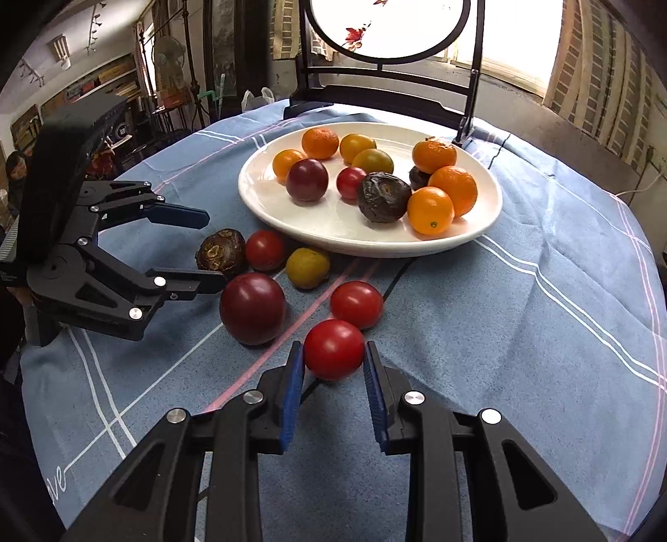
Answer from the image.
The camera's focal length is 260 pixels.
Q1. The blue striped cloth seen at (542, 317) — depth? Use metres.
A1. Roughly 0.149 m.

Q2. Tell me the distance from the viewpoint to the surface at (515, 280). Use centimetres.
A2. Roughly 17.1 cm from the viewpoint.

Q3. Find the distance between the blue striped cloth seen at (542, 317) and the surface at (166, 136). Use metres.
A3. Just about 3.751 m.

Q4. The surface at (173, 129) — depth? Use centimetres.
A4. Roughly 251.9 cm.

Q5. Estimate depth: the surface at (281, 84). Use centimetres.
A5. I'd say 129.5 cm.

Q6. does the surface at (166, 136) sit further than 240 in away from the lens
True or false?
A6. false

